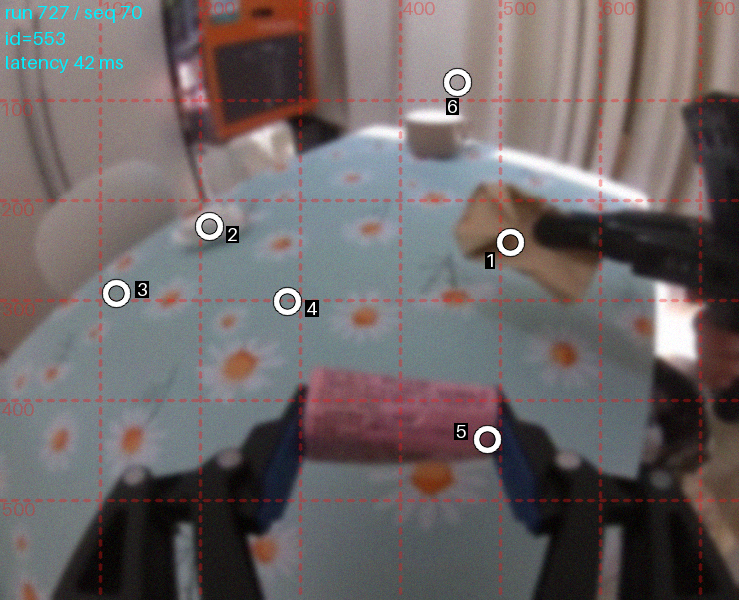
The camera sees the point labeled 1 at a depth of 19 centimeters.
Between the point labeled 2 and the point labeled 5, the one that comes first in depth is the point labeled 5.
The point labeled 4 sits 29 centimeters from the camera.
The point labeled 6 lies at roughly 83 centimeters from the camera.
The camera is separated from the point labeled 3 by 33 centimeters.
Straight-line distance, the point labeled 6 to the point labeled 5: 102 centimeters.
